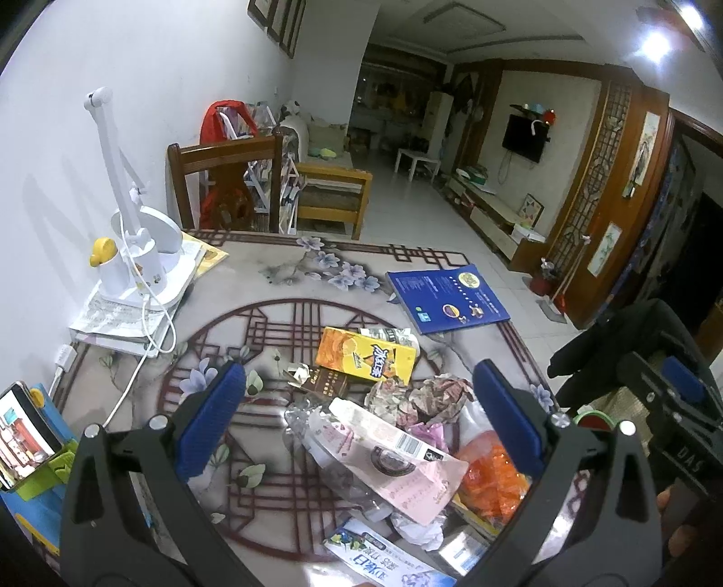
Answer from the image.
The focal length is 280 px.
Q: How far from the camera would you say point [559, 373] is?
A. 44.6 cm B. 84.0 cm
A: B. 84.0 cm
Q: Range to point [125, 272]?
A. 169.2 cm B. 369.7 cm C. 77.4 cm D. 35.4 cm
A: D. 35.4 cm
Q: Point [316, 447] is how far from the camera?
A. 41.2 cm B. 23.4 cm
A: B. 23.4 cm
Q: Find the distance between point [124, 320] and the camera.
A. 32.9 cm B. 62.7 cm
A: A. 32.9 cm
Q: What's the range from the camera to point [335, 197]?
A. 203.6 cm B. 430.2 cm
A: A. 203.6 cm
